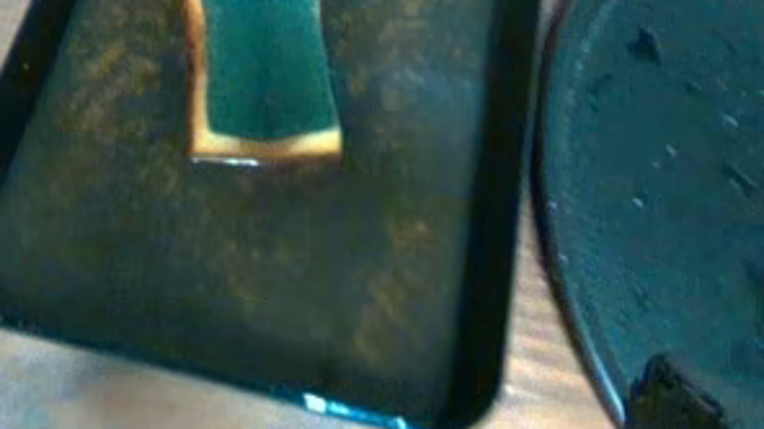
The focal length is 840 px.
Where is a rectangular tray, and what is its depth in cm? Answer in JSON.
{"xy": [295, 280], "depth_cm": 30.7}
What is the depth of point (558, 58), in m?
0.354
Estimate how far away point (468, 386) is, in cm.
28.6
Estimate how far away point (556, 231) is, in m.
0.318
